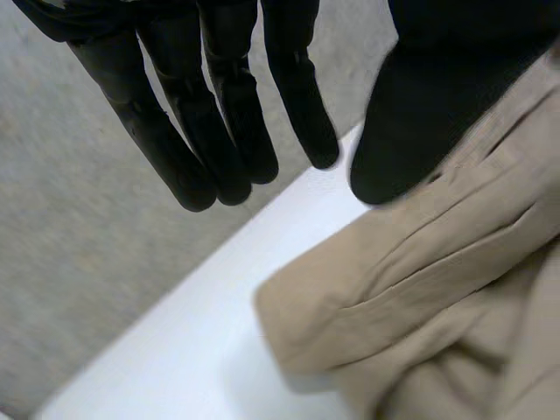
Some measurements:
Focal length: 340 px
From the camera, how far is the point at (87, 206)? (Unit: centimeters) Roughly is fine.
About 61 centimeters
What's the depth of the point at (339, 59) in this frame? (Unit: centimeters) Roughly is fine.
About 83 centimeters
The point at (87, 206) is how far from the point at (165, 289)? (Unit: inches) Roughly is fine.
About 9 inches
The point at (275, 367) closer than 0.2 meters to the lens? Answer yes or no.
No
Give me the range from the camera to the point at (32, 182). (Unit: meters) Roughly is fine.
About 0.57 meters
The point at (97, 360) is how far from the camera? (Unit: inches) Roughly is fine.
About 25 inches
